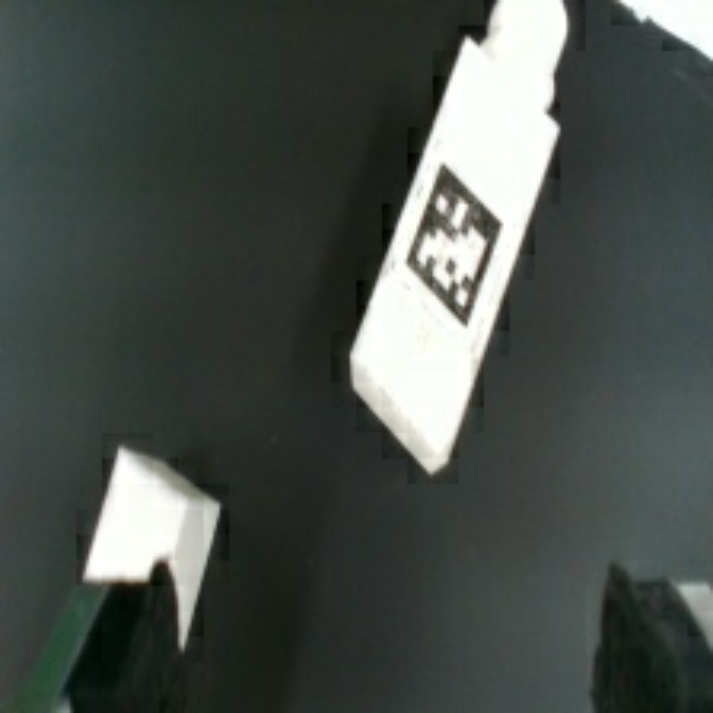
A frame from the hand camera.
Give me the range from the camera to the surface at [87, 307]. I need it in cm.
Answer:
The surface at [87, 307] has a depth from the camera of 16.8 cm.
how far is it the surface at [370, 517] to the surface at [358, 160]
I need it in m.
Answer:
The distance separating the surface at [370, 517] and the surface at [358, 160] is roughly 0.068 m.
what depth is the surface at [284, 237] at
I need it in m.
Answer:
The camera sees the surface at [284, 237] at a depth of 0.171 m.
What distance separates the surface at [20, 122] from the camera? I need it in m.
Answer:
From where the picture was taken, the surface at [20, 122] is about 0.175 m away.
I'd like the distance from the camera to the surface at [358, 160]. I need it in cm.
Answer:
Relative to the camera, the surface at [358, 160] sits at a depth of 17.4 cm.
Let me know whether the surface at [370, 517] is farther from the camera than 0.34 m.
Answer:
No
